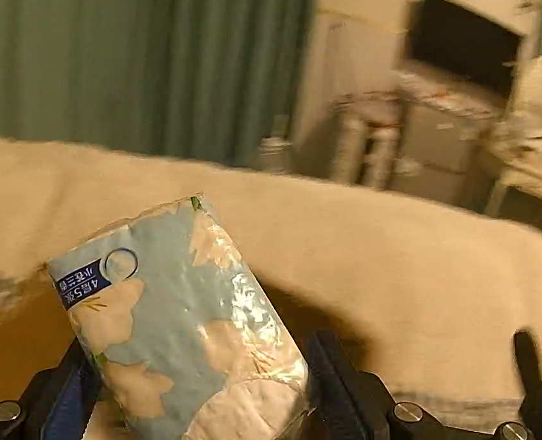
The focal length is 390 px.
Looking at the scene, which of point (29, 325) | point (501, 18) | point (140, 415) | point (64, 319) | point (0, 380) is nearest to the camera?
point (140, 415)

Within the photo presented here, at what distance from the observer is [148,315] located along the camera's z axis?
0.325ft

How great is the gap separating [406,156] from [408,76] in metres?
0.534

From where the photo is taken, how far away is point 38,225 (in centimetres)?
46.4

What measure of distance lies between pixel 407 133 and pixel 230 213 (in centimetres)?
154.5

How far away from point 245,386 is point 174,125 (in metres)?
2.364

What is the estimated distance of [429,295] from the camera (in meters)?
0.502

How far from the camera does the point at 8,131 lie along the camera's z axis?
3.231 feet

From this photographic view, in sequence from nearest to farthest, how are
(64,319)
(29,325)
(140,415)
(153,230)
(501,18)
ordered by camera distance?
(140,415) → (153,230) → (29,325) → (64,319) → (501,18)

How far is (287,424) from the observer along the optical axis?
0.095 meters

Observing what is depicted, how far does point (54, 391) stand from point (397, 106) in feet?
6.906

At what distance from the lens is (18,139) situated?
1.047 m

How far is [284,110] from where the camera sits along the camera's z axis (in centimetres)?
224.6

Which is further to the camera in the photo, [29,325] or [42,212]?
[42,212]

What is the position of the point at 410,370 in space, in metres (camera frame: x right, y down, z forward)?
(0.169, 0.172, 0.418)

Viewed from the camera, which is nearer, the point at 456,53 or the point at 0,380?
the point at 0,380

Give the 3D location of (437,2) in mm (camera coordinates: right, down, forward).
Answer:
(977, -1199, 1823)

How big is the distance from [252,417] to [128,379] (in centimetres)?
3.4

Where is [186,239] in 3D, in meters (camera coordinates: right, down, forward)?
(-0.024, 0.006, 0.113)

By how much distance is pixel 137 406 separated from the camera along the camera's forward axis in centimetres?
8.9

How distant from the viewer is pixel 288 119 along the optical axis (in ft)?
7.400

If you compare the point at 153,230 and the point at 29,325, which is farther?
the point at 29,325

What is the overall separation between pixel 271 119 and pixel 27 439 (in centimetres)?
230.3
